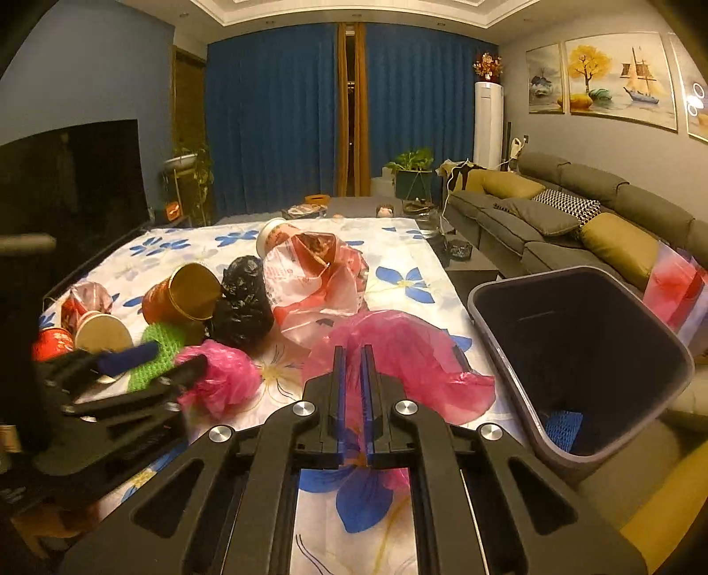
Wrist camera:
Of the surface at 203,262 and the surface at 367,227, which one is farther from the camera? the surface at 367,227
camera to the surface at 171,126 distance pls
Roughly is fine. approx. 1.9 m
How far back from the lens is the surface at 422,144? Roughly is fine. approx. 2.9 m
Who's closer to the camera, the surface at 520,143 or the surface at 288,392? the surface at 288,392
Range to the surface at 579,245? Roughly is fine. approx. 1.3 m
what's the real distance the surface at 171,126 to the surface at 288,392
Roughly is fine. approx. 2.9 m
